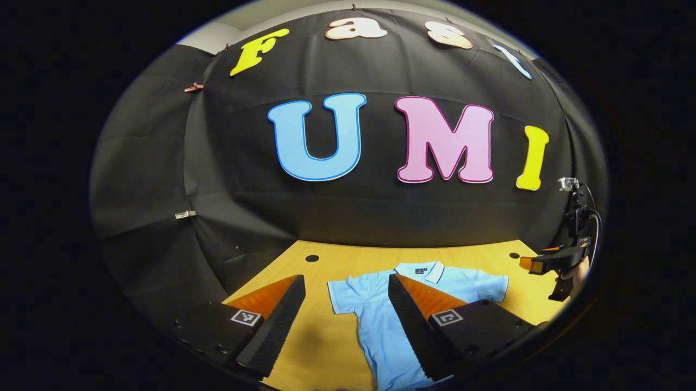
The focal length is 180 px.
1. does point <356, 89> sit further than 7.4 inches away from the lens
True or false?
True.
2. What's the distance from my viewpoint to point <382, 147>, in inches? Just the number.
19.1
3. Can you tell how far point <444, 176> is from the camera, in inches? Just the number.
18.5
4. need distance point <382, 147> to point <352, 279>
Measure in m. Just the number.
0.453
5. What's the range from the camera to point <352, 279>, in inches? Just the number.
18.2
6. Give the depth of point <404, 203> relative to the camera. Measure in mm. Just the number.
534
